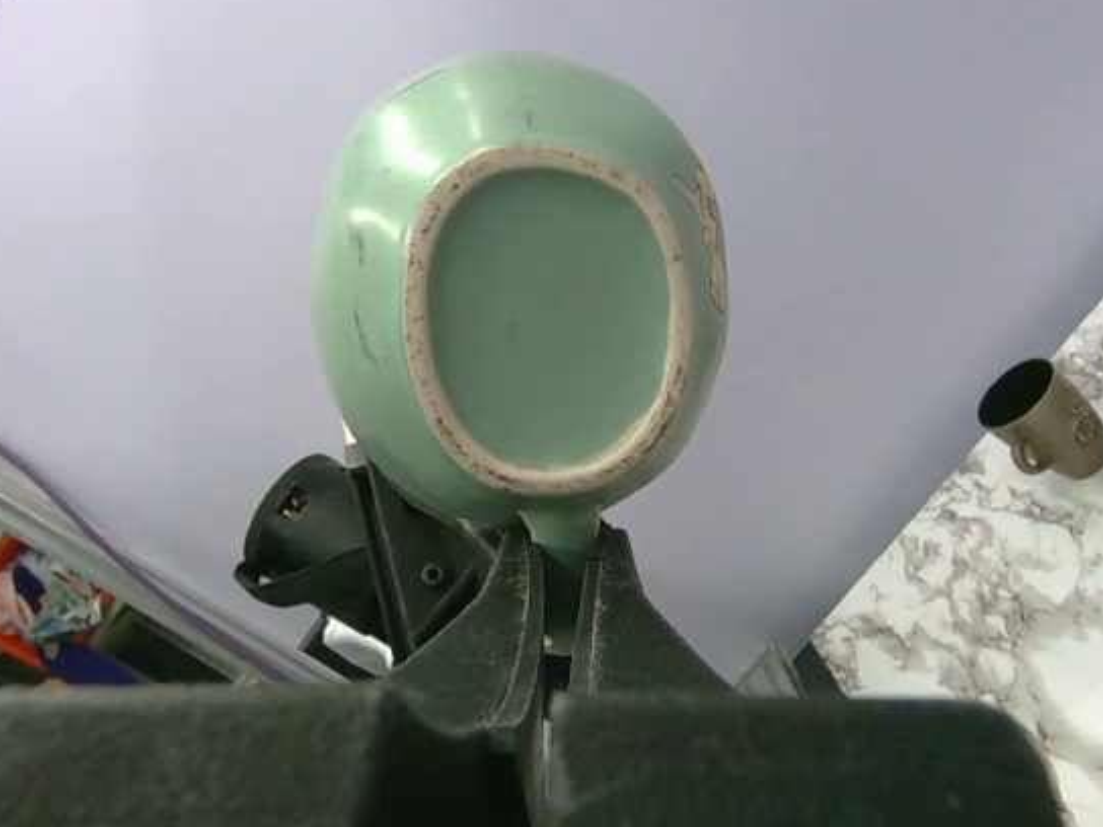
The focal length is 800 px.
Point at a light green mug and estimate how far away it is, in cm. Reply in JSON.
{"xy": [524, 296], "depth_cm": 11.3}
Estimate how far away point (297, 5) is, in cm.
65.7
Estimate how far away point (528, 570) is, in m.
0.117
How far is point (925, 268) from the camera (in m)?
0.749
